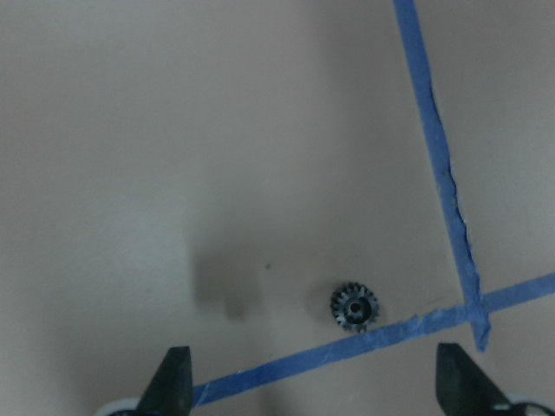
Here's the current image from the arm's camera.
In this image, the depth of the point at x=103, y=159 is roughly 17.6 cm.
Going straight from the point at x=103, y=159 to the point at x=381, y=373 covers 16.1 cm.
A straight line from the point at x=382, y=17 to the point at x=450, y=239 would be 10.4 cm long.
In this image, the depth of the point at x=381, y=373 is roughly 19.3 cm.
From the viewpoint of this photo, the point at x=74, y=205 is 17.7 cm away.
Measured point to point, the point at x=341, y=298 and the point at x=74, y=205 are 12.6 cm apart.
